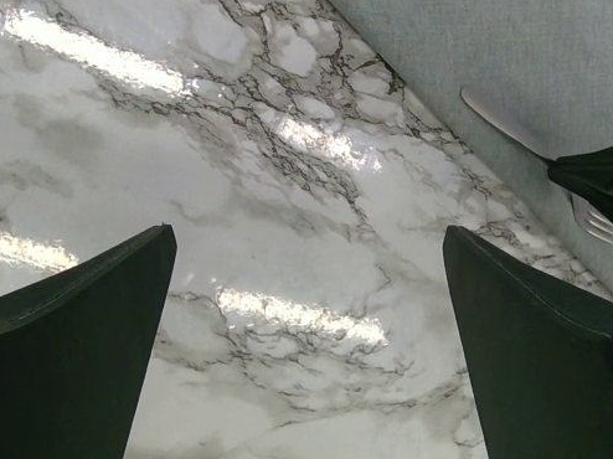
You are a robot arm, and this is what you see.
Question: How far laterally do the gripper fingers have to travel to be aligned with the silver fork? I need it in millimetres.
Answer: 222 mm right

